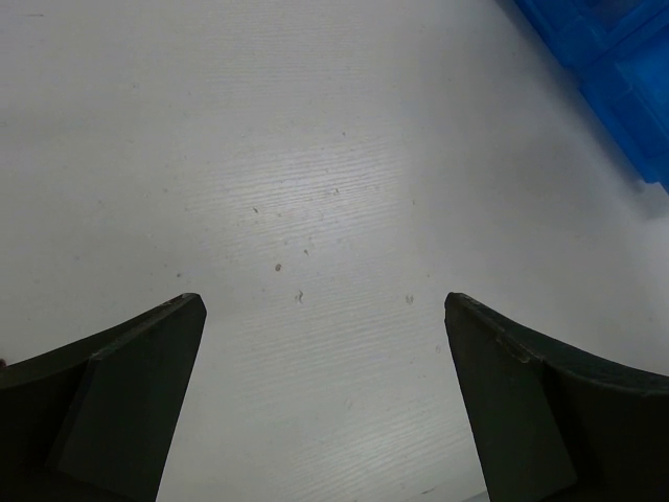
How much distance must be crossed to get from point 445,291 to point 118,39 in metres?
0.319

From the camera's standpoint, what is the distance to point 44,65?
0.286 metres

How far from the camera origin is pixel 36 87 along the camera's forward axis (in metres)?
0.281

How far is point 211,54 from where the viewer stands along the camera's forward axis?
321 mm

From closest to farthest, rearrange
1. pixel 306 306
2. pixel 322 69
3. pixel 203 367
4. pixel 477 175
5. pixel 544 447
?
pixel 544 447 < pixel 203 367 < pixel 306 306 < pixel 322 69 < pixel 477 175

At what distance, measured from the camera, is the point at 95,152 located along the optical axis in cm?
28.4

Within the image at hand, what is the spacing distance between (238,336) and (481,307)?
8.04 inches

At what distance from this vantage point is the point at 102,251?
27.4 cm

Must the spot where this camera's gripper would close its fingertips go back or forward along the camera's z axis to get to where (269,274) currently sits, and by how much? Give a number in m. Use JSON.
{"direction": "forward", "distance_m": 0.152}

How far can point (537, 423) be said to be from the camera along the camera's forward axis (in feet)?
0.268

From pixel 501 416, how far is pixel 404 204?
0.255 meters

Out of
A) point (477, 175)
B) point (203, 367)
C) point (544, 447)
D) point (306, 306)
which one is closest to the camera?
point (544, 447)

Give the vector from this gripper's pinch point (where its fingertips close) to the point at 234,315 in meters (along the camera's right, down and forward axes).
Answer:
(-0.067, 0.025, 0.140)

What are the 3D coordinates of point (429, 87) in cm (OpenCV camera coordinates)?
(8.4, -15.5, 37.1)

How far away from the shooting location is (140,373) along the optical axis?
104mm

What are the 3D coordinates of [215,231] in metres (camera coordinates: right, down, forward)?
(-0.088, -0.018, 0.297)

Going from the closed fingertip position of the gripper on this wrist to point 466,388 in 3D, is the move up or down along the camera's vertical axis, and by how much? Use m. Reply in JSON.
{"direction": "down", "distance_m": 0.025}

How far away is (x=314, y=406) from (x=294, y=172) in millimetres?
177

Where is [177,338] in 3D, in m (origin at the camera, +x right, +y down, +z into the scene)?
(-0.050, 0.025, 0.127)

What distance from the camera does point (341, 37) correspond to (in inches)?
14.02

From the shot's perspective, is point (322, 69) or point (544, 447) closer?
point (544, 447)

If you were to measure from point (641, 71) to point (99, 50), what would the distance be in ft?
1.750

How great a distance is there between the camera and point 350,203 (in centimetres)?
32.9

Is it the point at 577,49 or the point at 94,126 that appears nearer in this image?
the point at 94,126

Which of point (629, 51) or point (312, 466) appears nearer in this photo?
point (312, 466)

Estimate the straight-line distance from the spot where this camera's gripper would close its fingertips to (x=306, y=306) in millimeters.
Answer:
157

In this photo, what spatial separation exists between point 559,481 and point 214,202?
27.3 cm
